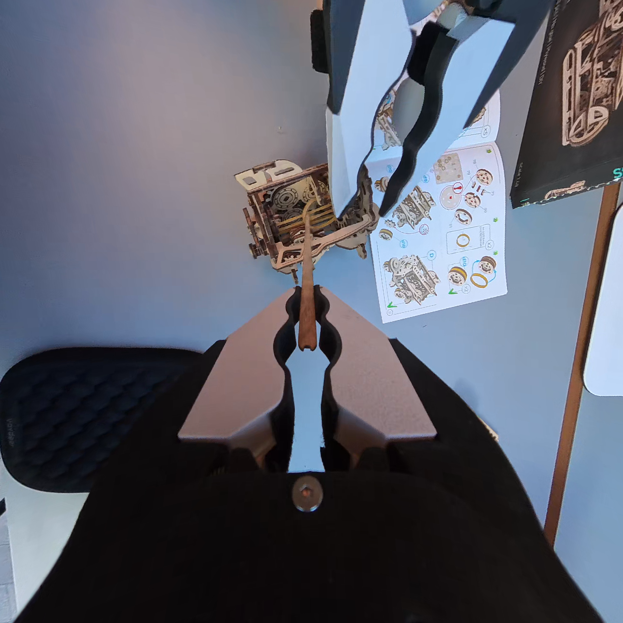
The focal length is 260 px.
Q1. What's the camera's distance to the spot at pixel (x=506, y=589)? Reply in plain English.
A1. The z-distance from the camera to the spot at pixel (x=506, y=589) is 3.9 centimeters.

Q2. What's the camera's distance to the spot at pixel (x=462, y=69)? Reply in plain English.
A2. The z-distance from the camera to the spot at pixel (x=462, y=69) is 12.2 centimeters.

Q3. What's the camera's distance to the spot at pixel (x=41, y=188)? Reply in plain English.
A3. The z-distance from the camera to the spot at pixel (x=41, y=188) is 20.9 centimeters.

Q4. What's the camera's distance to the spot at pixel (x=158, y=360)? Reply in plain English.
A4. The z-distance from the camera to the spot at pixel (x=158, y=360) is 22.2 centimeters.

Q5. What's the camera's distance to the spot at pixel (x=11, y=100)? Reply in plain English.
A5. The z-distance from the camera to the spot at pixel (x=11, y=100) is 19.9 centimeters.

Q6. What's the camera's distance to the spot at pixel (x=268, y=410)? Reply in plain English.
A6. The z-distance from the camera to the spot at pixel (x=268, y=410) is 7.0 centimeters.

